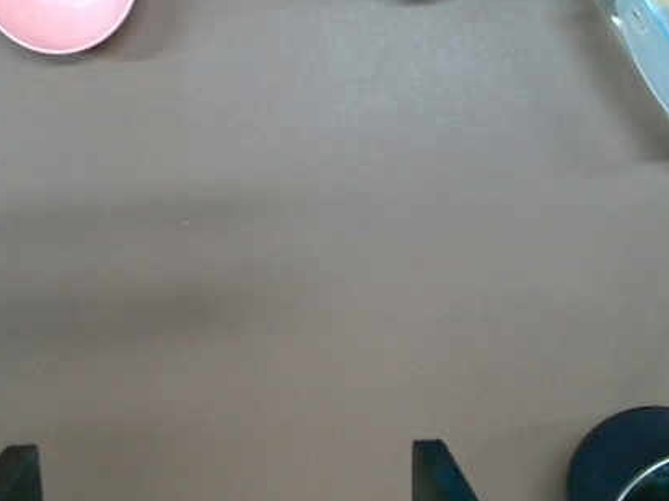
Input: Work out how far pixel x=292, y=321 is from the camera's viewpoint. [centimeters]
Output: 59.4
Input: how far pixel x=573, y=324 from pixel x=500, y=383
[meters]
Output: 0.087
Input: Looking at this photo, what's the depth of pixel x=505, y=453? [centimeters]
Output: 63.4
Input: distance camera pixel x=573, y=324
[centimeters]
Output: 61.1
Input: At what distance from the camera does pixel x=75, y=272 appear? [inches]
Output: 22.5
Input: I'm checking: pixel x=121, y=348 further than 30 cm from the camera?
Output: Yes
